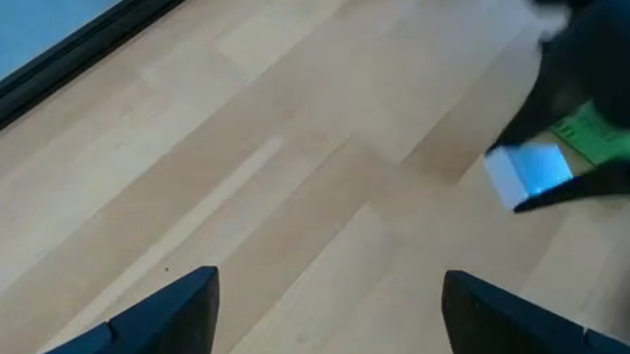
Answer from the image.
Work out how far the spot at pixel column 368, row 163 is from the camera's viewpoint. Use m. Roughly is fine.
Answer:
About 0.39 m from the camera.
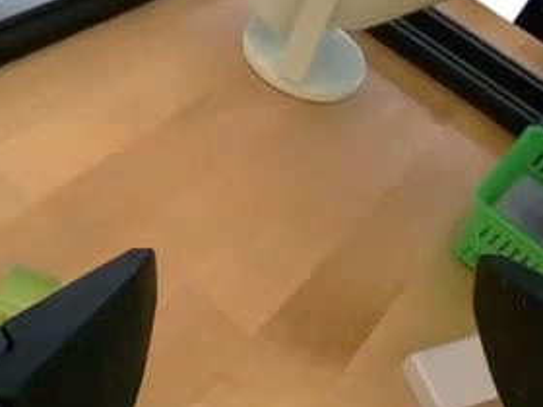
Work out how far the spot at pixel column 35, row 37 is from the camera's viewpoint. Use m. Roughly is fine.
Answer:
About 0.42 m from the camera.
